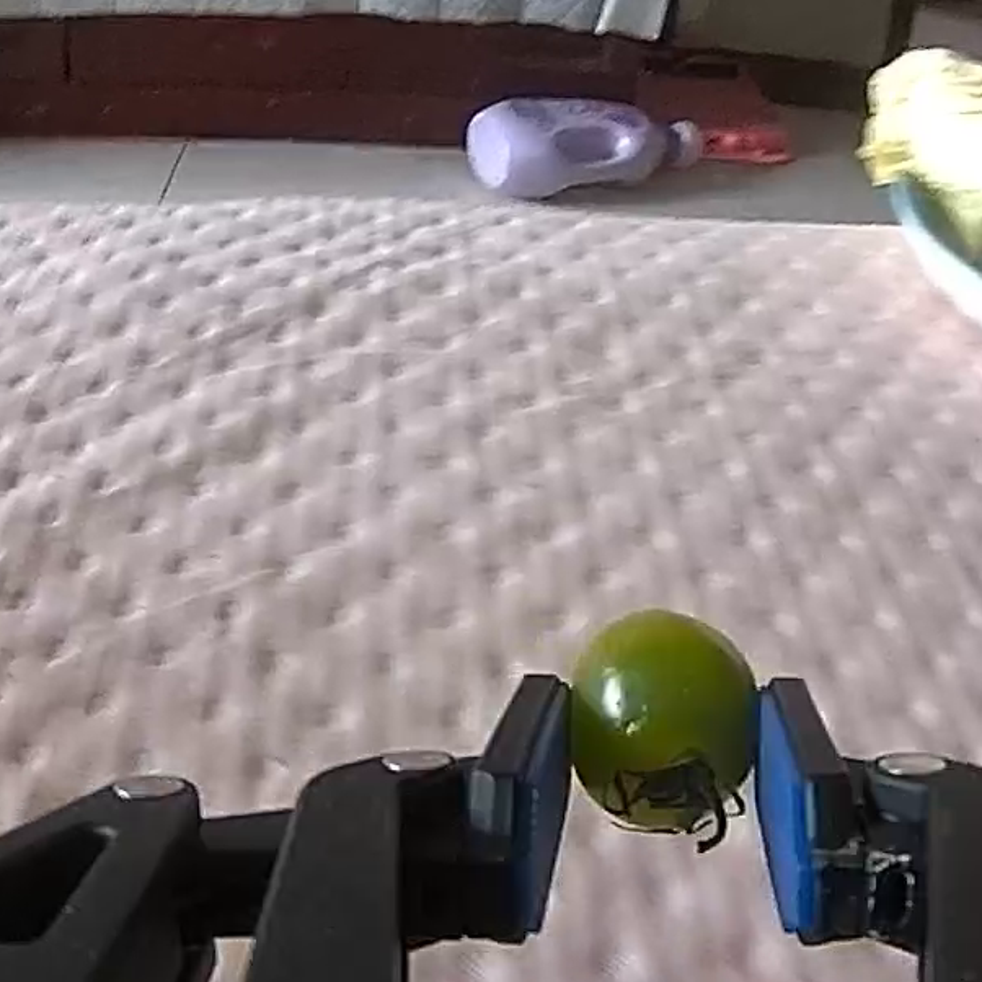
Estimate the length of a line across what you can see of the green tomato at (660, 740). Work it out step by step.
Physical size ≈ 2.9 cm
Endpoints: (652, 834), (672, 610)
Size in pixels = √((672 − 652)² + (834 − 610)²) = 225 px
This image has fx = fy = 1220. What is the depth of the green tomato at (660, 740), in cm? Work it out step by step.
Depth = focal length × physical size ÷ size in pixels = 1220 × 2.9 ÷ 225 = 15.7 cm
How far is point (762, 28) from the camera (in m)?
2.12
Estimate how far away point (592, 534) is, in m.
0.31
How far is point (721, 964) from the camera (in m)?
0.21
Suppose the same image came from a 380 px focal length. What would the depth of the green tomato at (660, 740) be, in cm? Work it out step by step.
Depth = focal length × physical size ÷ size in pixels = 380 × 2.9 ÷ 225 = 4.9 cm
